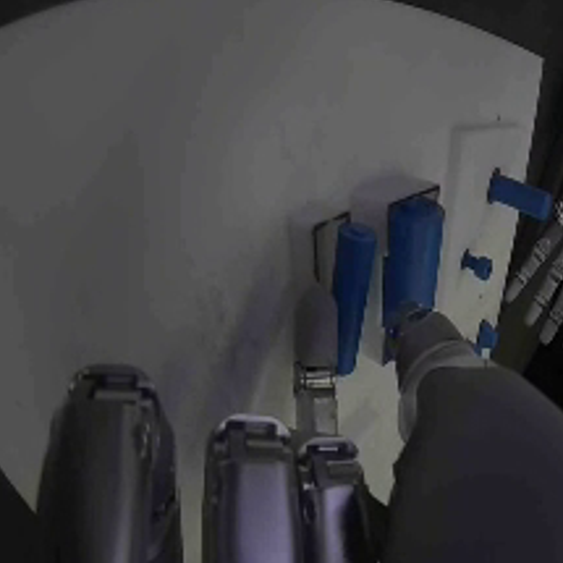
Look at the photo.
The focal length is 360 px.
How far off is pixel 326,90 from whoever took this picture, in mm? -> It's 134 millimetres away.
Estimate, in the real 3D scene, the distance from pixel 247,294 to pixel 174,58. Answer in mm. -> 71 millimetres or so.
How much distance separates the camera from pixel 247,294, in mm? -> Pixel 247,294 sits about 137 millimetres away.
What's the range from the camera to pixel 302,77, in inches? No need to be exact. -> 5 inches from the camera.
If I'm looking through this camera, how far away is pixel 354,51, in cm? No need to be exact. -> I'd estimate 14 centimetres.
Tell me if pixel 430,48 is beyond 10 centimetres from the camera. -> yes
